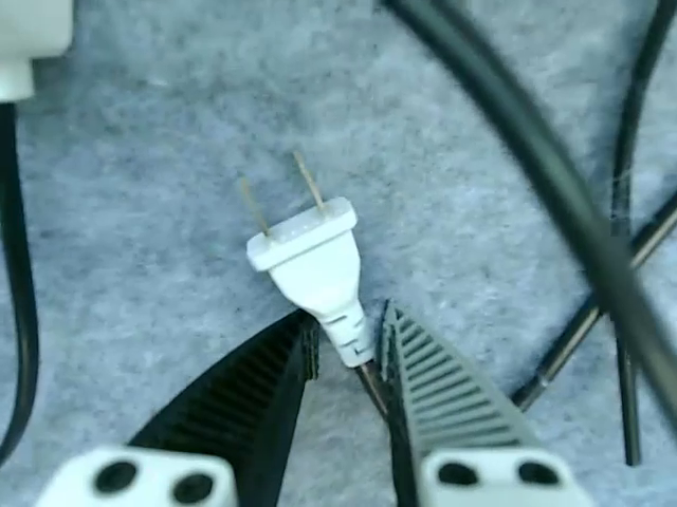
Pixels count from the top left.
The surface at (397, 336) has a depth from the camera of 110 mm.
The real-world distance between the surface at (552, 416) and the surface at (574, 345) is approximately 23 mm.
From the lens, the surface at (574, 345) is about 115 mm away.
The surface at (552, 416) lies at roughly 125 mm from the camera.
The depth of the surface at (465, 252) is 112 mm.
